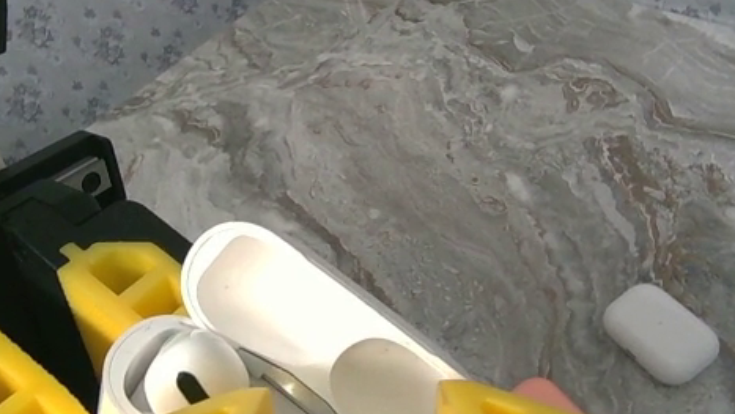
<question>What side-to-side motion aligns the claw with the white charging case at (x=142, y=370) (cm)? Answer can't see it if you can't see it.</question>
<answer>left: 3.4cm</answer>
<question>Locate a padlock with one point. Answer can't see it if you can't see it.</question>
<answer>can't see it</answer>
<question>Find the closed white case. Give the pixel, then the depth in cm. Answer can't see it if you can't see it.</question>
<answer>(x=660, y=332), 35.5cm</answer>
